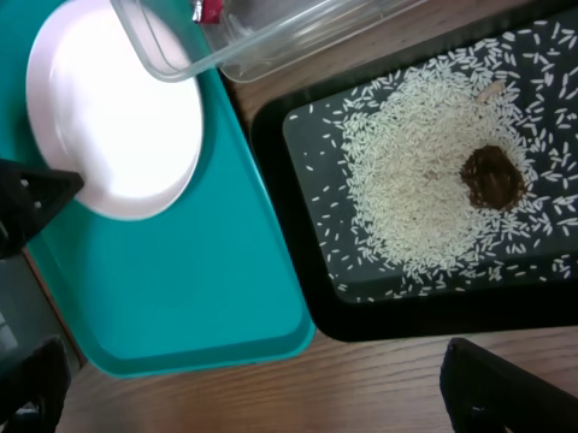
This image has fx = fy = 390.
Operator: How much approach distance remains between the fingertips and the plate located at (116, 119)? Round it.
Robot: Approx. 28 centimeters.
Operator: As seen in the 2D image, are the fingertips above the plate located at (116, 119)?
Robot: No.
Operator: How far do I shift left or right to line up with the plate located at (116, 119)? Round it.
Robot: Left 13 centimeters.
